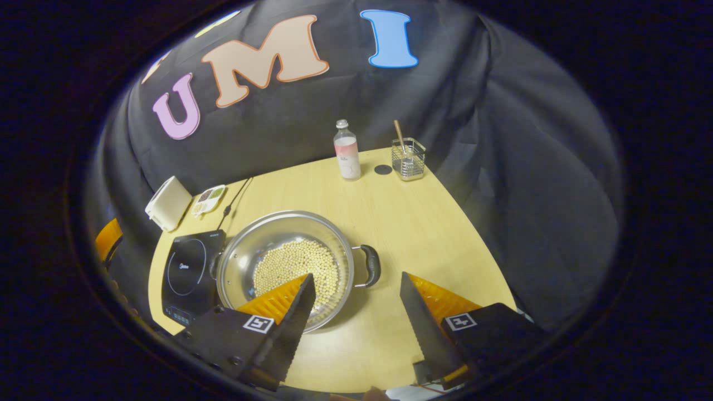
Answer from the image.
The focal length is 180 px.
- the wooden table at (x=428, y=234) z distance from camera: 36.5cm
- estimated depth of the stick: 49.4cm
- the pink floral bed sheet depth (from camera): no pink floral bed sheet in this image
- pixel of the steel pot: (x=245, y=250)
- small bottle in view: yes
